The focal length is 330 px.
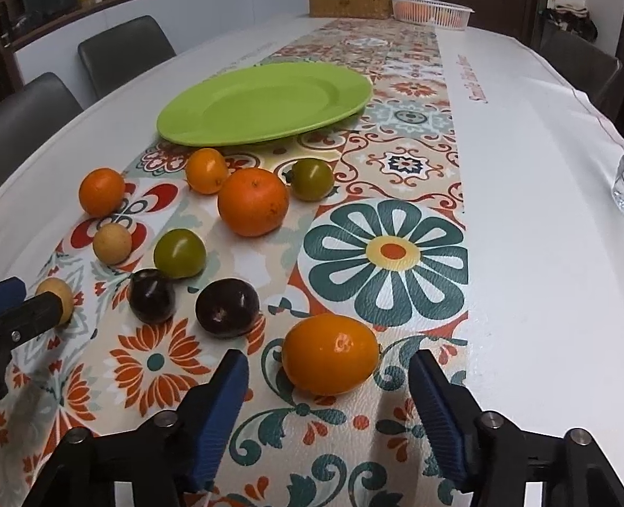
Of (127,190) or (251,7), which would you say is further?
(251,7)

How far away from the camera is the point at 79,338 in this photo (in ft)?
0.484

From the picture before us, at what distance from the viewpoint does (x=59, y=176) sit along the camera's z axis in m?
0.287

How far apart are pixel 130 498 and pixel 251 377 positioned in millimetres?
81

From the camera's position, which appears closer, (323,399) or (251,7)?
(323,399)

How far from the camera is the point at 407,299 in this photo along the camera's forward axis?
0.499 feet

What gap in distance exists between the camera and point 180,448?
6.5 centimetres

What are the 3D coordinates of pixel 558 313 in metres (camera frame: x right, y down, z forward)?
(0.131, 0.031, 0.136)

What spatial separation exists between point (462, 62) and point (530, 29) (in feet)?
6.312

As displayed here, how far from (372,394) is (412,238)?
9.2 centimetres

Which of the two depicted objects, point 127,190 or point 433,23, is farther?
point 433,23

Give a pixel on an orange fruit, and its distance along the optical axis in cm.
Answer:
[330, 353], 11.1 cm

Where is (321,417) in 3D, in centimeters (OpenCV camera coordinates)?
(0.3, 6.4, 11.8)

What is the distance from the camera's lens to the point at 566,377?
0.372 ft

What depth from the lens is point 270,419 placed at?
4.67 inches

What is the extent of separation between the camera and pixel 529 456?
5.8 centimetres

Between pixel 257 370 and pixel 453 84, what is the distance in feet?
1.342

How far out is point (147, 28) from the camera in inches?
34.47
